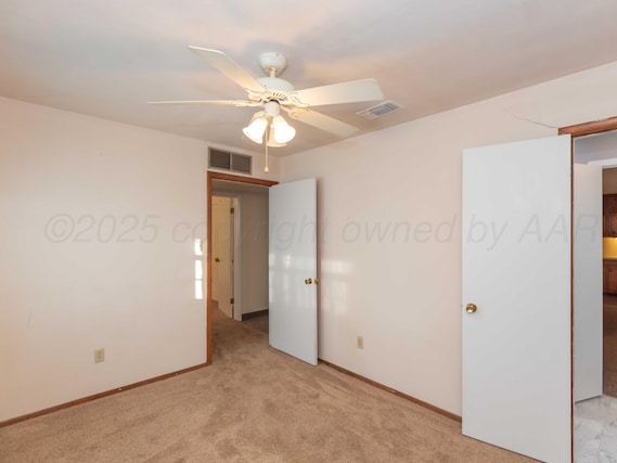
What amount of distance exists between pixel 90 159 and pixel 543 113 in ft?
11.7

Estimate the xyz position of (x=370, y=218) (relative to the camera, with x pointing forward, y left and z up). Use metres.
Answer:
(2.97, -0.62, 0.13)

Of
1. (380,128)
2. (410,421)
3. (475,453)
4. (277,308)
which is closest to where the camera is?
(475,453)

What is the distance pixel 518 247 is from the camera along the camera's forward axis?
1.94 metres

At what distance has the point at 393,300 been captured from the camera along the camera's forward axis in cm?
277

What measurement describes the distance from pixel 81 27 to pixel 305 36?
3.55 ft

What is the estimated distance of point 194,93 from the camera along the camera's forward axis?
2160 millimetres

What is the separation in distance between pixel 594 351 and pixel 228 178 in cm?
373

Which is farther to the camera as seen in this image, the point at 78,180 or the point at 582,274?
the point at 78,180

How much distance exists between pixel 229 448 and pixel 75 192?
2385mm

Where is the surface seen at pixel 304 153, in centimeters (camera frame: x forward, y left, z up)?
(370, 4, 96)

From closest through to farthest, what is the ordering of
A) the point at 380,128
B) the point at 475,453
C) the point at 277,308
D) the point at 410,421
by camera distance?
the point at 475,453 → the point at 410,421 → the point at 380,128 → the point at 277,308

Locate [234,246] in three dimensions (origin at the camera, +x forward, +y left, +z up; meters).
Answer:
(5.34, 1.28, -0.27)

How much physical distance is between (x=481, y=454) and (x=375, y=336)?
46.5 inches

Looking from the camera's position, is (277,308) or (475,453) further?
(277,308)

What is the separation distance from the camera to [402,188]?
269 cm

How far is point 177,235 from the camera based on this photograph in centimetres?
321

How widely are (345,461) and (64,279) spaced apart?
261 centimetres

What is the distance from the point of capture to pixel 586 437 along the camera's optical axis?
1.95 m

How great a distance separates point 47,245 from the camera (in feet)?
8.31

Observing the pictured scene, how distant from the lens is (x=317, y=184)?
3524 mm

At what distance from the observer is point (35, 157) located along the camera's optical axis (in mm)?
2478

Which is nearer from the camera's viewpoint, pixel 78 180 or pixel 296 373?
pixel 78 180
